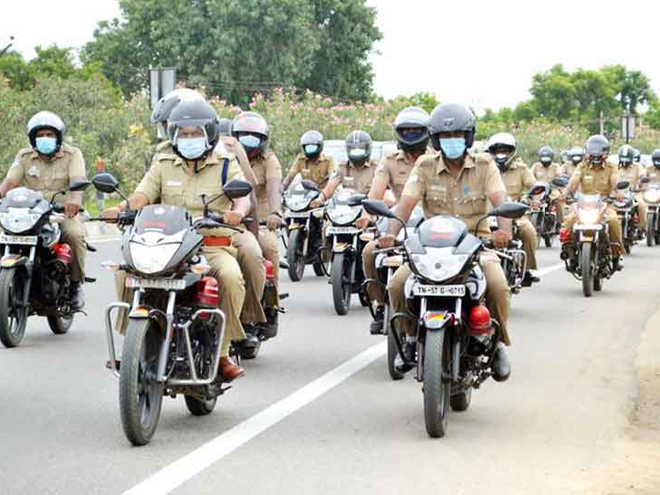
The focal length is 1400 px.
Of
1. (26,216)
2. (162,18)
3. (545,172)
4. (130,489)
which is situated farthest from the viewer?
(162,18)

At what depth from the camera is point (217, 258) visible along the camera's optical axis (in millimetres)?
8055

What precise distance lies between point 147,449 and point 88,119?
25268 mm

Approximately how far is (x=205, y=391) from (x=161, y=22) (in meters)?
57.5

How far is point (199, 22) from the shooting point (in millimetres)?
61439

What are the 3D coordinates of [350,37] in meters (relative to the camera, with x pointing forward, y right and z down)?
(67.75, 1.01, -10.10)

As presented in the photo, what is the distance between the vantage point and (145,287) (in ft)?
24.5

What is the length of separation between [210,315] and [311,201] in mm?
9809

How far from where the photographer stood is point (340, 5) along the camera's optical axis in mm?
66125

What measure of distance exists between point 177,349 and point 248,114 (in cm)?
446

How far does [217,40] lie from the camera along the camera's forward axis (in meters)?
60.7

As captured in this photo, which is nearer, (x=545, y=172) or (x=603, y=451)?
(x=603, y=451)

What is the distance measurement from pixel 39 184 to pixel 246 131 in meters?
2.00

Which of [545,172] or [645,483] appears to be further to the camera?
[545,172]

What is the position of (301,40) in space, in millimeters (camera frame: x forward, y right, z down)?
(61813, -1245, -9097)

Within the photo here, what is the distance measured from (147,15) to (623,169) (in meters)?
44.3

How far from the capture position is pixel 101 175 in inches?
320

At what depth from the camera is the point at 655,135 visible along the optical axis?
7643cm

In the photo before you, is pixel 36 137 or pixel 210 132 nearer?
pixel 210 132

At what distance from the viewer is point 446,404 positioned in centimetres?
792

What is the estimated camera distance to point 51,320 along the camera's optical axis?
1211cm

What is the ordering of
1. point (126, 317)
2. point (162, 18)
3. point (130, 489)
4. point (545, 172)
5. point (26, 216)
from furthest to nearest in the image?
1. point (162, 18)
2. point (545, 172)
3. point (26, 216)
4. point (126, 317)
5. point (130, 489)

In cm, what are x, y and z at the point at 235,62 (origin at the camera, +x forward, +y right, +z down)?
(6103, -412, -803)
